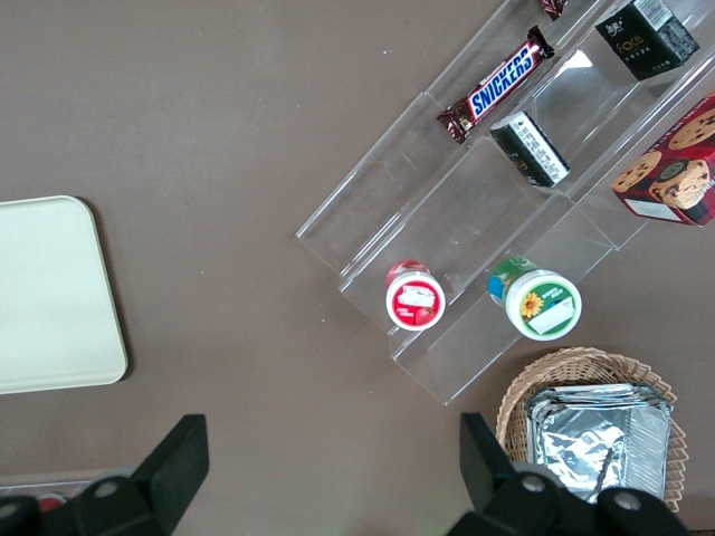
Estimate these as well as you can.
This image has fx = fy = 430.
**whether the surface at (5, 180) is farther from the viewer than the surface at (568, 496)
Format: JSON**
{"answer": true}

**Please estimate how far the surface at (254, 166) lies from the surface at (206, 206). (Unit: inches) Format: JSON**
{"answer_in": 3.2}

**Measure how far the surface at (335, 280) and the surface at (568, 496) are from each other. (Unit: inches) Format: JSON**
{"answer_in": 19.2}

